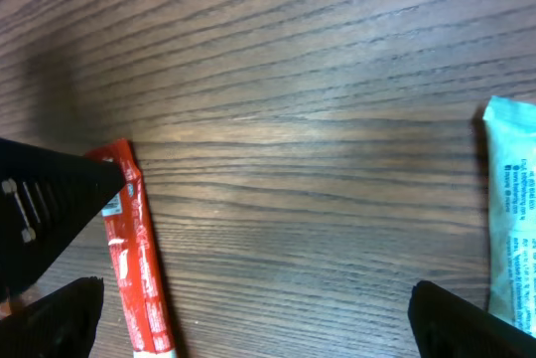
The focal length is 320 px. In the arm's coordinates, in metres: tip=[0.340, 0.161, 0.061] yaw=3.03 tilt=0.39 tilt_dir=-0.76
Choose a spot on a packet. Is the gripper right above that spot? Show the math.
Packet: at (126, 210)
Going straight down, the gripper lands at: (300, 222)
Offset right in the image ~ -0.099 m
Offset up in the image ~ -0.002 m
Image right, in the arm's axes = (cos(yaw), sin(yaw)) = (cos(3.03), sin(3.03)) = (-0.994, 0.111)
Image up, in the arm's axes = (-sin(yaw), cos(yaw)) = (-0.111, -0.994)
Move = offset right * image right + offset up * image up = -0.099 * (-0.994, 0.111) + (-0.002) * (-0.111, -0.994) = (0.099, -0.009) m
New position = tip + move = (0.340, 0.161) + (0.099, -0.009) = (0.439, 0.152) m
Length of the move = sqrt(0.099**2 + (-0.009)**2) = 0.099 m
Lined up (within 0.02 m)? 0.099 >= 0.02, so no
